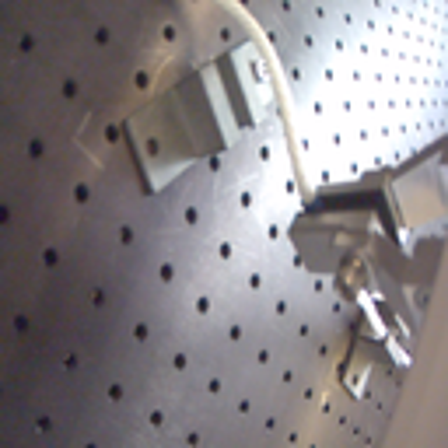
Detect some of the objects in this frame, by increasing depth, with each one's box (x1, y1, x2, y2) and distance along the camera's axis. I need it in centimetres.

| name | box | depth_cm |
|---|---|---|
| gray metal bracket | [126, 42, 273, 192] | 15.9 |
| gray metal bracket | [343, 301, 413, 399] | 26.0 |

